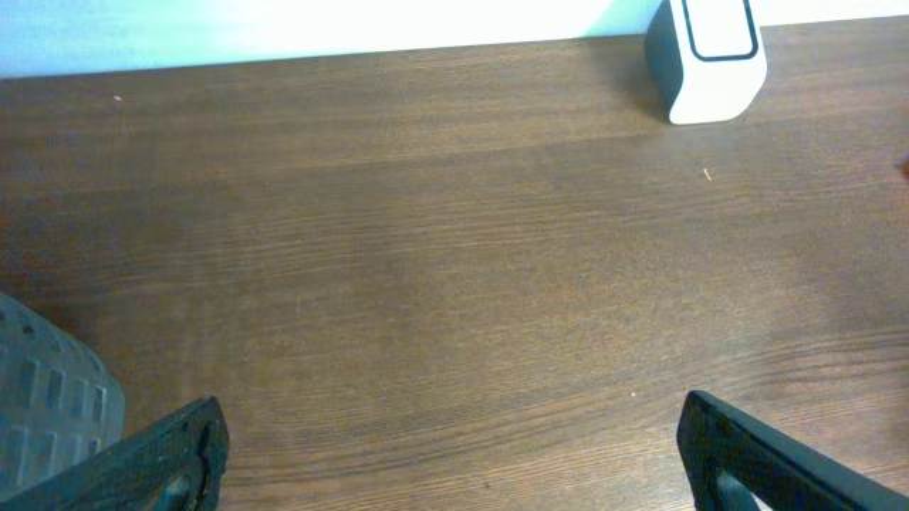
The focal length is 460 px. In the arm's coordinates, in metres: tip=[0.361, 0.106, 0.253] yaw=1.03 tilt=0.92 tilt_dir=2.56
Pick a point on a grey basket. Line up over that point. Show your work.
Grey basket: at (61, 395)
Going straight down, the gripper lands at: (435, 465)
Error right in the image ≈ -0.215 m
Error up in the image ≈ 0.031 m
Image right, in the arm's axes = (cos(yaw), sin(yaw)) = (cos(1.03), sin(1.03)) = (0.515, 0.857)
Image up, in the arm's axes = (-sin(yaw), cos(yaw)) = (-0.857, 0.515)
Move = error right × image right + error up × image up = -0.215 × (0.515, 0.857) + 0.031 × (-0.857, 0.515) = (-0.137, -0.168) m
New position = tip + move = (0.361, 0.106) + (-0.137, -0.168) = (0.224, -0.062) m
Length of the move = √((-0.137)² + (-0.168)²) = 0.217 m
Lined up before moving (within 0.02 m)? 0.217 ≥ 0.02, so no
